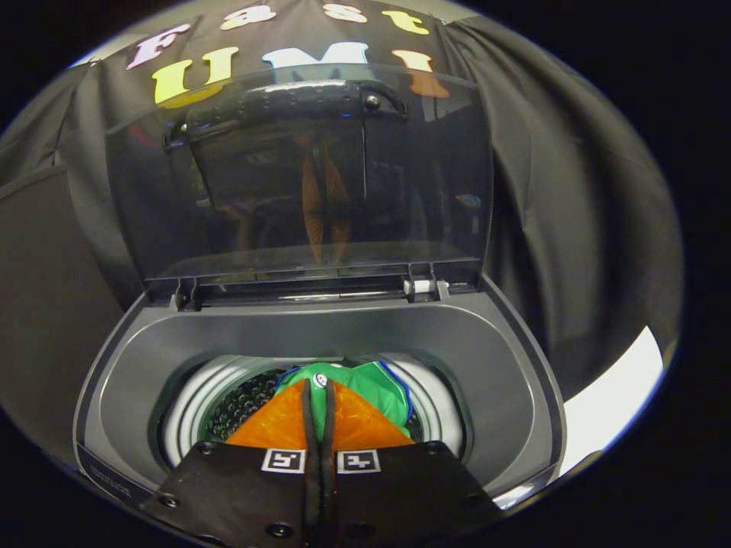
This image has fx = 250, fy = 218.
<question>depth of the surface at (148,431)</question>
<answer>~11.1 cm.</answer>
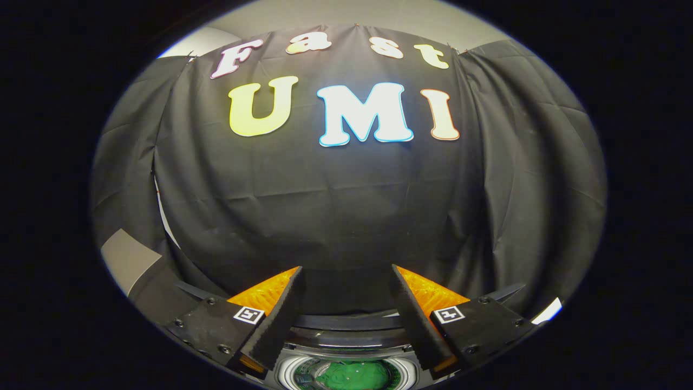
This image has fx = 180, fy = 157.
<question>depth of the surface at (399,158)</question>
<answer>~64.3 cm.</answer>
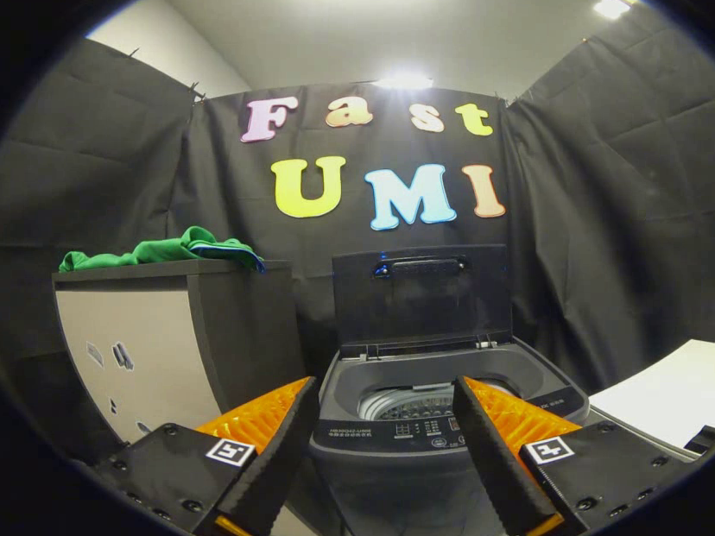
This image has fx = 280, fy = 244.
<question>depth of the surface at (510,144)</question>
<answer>~117.0 cm.</answer>
